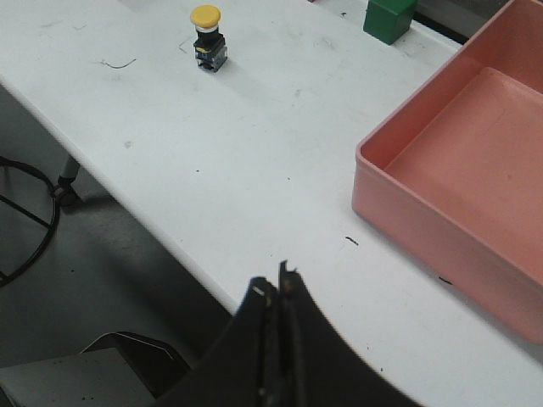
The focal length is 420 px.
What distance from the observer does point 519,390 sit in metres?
0.365

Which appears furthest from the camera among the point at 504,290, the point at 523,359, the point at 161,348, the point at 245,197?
the point at 161,348

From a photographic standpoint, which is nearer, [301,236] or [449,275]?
[449,275]

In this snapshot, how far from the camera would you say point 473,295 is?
0.396 m

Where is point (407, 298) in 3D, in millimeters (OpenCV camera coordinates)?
(135, 102, 408)

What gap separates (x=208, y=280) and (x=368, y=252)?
0.546 feet

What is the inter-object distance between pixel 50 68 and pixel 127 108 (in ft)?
0.447

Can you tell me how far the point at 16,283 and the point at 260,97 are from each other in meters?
1.016

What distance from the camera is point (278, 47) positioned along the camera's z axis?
23.29 inches

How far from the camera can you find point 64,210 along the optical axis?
129.7cm

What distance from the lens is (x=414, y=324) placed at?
39.5 cm

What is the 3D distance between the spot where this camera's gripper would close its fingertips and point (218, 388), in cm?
5.3

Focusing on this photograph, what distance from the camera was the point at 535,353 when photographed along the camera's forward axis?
0.381 metres

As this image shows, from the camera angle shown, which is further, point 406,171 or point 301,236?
point 406,171

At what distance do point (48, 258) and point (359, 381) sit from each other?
1333 mm

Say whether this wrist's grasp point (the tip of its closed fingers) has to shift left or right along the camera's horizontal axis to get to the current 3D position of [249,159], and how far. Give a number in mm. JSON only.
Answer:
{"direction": "left", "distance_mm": 27}

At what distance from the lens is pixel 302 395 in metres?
0.062

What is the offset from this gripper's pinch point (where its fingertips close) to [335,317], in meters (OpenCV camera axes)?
(0.060, 0.086, 0.283)

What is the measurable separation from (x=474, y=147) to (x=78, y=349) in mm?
1047

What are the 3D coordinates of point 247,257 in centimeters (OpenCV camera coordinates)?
(-2.2, 6.6, 43.1)

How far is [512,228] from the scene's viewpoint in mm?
439

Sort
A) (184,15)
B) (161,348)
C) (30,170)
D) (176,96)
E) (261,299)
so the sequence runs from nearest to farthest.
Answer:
(261,299) < (176,96) < (184,15) < (161,348) < (30,170)

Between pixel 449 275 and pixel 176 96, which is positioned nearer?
pixel 449 275

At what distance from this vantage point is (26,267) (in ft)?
3.923

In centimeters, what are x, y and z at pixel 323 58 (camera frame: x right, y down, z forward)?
(7.6, -18.6, 57.9)

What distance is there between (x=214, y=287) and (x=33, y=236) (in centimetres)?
105.9

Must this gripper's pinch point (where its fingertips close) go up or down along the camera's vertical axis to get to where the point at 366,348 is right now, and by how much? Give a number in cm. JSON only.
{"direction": "down", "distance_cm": 11.0}
